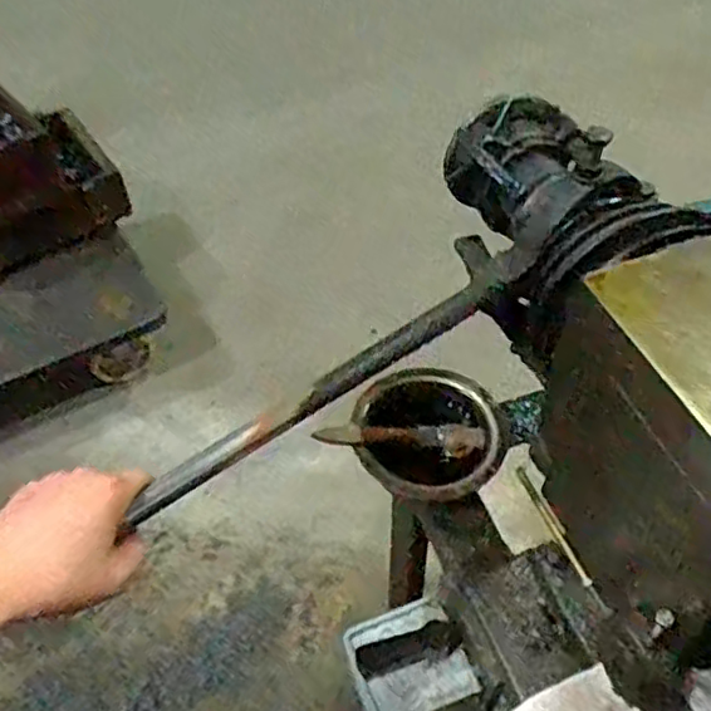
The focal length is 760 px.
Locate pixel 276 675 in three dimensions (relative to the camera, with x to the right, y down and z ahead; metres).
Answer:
(-0.137, 0.559, 1.321)

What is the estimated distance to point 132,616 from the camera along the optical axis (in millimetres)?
1345

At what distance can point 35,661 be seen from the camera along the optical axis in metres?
1.210

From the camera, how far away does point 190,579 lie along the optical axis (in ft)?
4.600

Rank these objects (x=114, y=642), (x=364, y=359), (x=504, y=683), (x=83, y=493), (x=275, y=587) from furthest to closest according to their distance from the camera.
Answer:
(x=275, y=587) > (x=114, y=642) > (x=504, y=683) > (x=364, y=359) > (x=83, y=493)

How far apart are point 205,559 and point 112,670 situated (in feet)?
0.808

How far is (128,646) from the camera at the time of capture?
4.310ft

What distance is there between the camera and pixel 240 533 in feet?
4.711

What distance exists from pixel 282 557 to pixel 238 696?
249 mm

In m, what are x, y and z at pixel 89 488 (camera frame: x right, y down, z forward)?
(-0.154, 0.077, 0.439)

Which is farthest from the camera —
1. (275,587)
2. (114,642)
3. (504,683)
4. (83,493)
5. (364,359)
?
(275,587)

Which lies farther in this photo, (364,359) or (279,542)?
(279,542)

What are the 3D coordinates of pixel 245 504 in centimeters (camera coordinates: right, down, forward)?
(-21.1, 28.5, 144.8)

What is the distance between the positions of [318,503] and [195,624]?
0.309 metres

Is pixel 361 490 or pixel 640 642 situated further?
pixel 361 490

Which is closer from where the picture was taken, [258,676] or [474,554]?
[474,554]

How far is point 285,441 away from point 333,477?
11.5 centimetres

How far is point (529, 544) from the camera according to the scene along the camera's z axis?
0.651 metres

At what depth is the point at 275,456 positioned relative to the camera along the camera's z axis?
1449 mm

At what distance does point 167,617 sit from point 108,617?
10.5cm

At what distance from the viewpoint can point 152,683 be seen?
1.277 meters

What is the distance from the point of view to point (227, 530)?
143.7 cm

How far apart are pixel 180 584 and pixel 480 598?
2.925 feet
